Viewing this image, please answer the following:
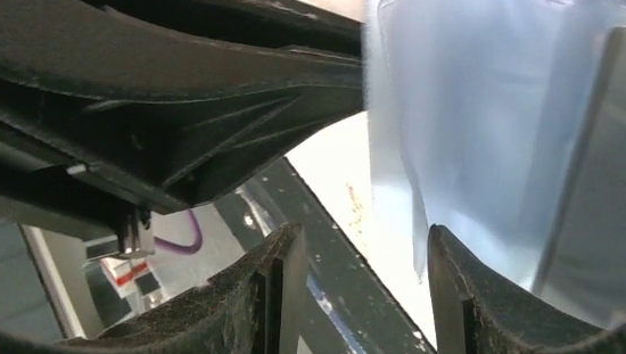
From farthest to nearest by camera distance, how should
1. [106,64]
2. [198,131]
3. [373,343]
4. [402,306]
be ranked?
[373,343]
[402,306]
[198,131]
[106,64]

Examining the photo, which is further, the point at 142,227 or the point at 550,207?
the point at 142,227

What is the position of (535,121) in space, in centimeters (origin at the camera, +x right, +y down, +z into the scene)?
(5.9, -1.5, 12.5)

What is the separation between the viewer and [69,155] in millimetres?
116

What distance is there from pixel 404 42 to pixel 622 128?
69 mm

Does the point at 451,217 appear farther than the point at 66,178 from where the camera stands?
Yes

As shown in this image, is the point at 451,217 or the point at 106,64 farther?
the point at 451,217

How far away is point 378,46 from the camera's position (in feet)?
0.494

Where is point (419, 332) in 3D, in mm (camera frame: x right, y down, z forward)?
(50, 73, 228)

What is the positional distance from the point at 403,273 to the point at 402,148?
7.7 centimetres

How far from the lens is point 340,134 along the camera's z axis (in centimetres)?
22.3

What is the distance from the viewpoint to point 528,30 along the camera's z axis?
119 millimetres

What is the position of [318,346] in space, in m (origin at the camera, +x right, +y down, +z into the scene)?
(0.005, 0.112, 0.331)

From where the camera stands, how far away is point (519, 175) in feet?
0.440

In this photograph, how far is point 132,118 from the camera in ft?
0.445

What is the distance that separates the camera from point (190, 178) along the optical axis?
163mm

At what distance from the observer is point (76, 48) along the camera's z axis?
0.319ft

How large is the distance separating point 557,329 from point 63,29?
98 millimetres

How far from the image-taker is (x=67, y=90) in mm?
95

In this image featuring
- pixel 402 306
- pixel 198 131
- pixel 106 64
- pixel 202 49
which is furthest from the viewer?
pixel 402 306

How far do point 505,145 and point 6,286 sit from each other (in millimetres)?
2347

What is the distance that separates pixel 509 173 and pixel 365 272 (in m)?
0.125

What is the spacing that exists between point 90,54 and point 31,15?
1.1cm
